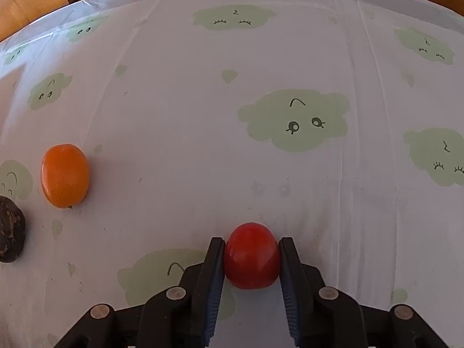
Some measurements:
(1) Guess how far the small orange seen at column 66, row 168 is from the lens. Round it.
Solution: 12 cm.
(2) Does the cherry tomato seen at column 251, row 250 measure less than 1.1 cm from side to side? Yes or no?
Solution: No.
